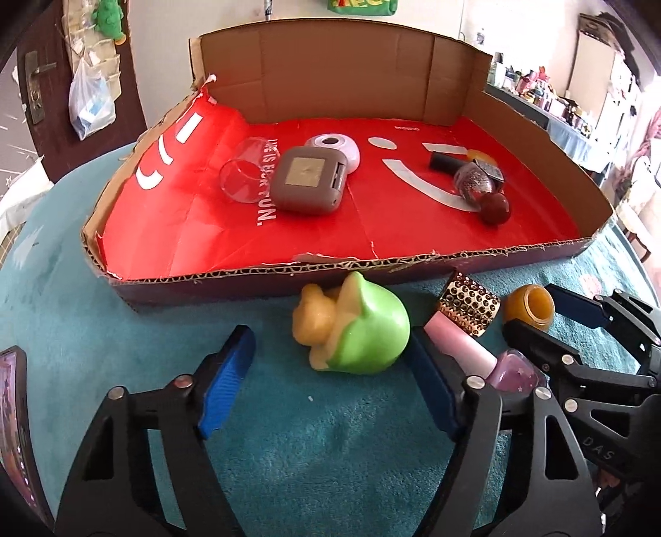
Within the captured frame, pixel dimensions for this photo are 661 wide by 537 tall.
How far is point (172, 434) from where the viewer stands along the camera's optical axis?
4.9 cm

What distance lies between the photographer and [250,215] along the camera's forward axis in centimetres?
16.9

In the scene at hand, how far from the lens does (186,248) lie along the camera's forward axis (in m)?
0.14

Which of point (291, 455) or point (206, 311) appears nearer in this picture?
point (291, 455)

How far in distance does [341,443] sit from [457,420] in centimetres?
5.3

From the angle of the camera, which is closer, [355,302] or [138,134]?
[355,302]

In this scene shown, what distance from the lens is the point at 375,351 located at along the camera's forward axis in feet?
0.30

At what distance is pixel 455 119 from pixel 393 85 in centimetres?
11.3

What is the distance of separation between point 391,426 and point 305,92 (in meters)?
0.33

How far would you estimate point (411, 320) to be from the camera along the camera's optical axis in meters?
0.13

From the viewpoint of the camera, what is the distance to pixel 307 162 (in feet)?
0.53

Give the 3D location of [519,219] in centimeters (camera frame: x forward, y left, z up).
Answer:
(18.5, -17.6, 4.1)

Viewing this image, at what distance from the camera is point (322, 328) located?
9.1cm

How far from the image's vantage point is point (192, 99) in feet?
0.63

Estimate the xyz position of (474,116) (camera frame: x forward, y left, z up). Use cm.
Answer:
(27.0, -20.5, 20.6)

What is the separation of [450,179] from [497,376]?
0.18 metres

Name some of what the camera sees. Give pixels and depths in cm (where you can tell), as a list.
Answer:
- red cap (495, 208): 16.2 cm
- cardboard tray (289, 277): 9.6 cm
- hanging bag (91, 99)
- white dome (333, 143)
- phone (13, 417)
- grey case (310, 180): 15.7 cm

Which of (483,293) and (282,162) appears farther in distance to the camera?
(282,162)
